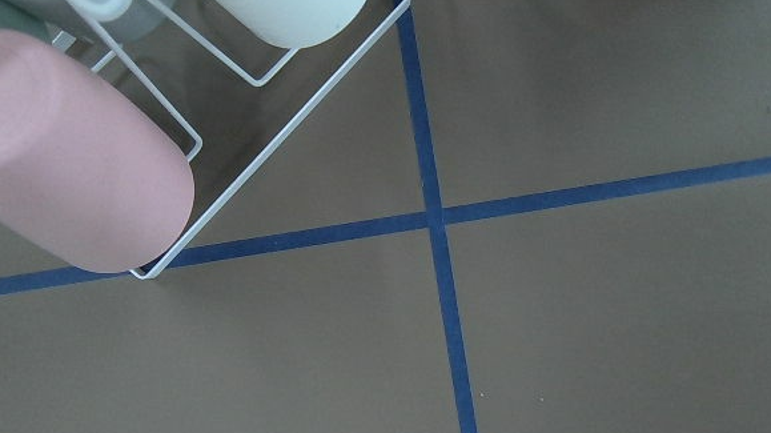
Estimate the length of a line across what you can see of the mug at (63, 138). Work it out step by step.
Physical size ≈ 6.6 cm
Edge pixels: (5, 226), (102, 80)
Size in the image = √((102 − 5)² + (226 − 80)²) = 175 px
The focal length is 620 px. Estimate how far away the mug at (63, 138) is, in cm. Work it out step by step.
Distance = focal length × physical size ÷ size in the image = 620 × 6.6 ÷ 175 = 23.4 cm
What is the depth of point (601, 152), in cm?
36.2
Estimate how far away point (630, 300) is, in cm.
36.2
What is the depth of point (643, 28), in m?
0.362
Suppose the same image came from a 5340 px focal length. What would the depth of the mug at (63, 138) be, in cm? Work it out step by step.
Distance = focal length × physical size ÷ size in the image = 5340 × 6.6 ÷ 175 = 201.4 cm
